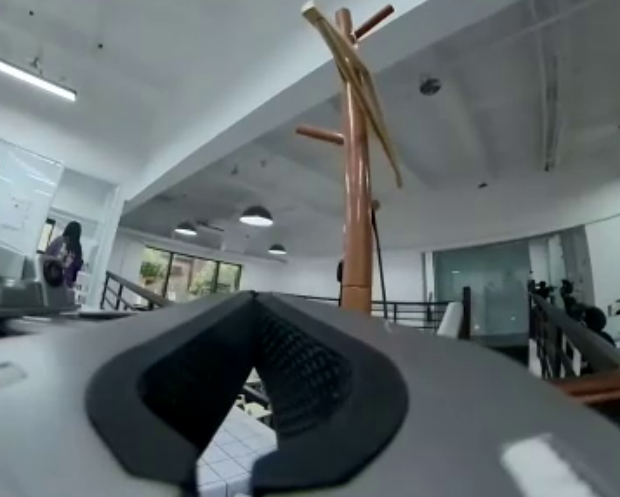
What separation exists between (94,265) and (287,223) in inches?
185.16

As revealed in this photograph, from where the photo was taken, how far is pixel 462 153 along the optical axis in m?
3.52

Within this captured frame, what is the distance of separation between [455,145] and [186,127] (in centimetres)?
348.2

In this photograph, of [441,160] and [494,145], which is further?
[441,160]

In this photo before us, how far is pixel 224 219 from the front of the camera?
6.34 metres

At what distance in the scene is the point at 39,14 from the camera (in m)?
1.25

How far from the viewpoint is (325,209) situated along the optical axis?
621.6cm

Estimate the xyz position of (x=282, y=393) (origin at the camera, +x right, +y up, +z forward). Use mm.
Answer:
(-9, -58, 104)

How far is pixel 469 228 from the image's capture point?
211.82 inches

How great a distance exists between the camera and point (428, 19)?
0.72 meters

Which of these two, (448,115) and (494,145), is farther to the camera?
(494,145)

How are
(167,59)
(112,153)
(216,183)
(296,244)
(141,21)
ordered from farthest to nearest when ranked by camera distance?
(296,244), (216,183), (112,153), (167,59), (141,21)

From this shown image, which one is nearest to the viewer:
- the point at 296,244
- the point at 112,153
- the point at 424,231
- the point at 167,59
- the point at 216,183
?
the point at 167,59

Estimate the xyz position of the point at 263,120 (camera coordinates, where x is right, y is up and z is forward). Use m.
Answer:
(-0.264, 0.748, 1.406)

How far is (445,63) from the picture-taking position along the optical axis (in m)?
1.96

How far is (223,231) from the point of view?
6.62 meters

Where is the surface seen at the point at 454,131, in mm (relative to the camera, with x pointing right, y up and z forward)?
(1911, 1366, 3027)

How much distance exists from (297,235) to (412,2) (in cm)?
678.0

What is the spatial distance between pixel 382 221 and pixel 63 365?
6173 millimetres

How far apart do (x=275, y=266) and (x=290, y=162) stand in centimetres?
436.4

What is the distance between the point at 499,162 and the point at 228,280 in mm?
6607

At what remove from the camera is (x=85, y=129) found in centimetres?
288.9

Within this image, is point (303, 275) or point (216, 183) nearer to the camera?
point (216, 183)
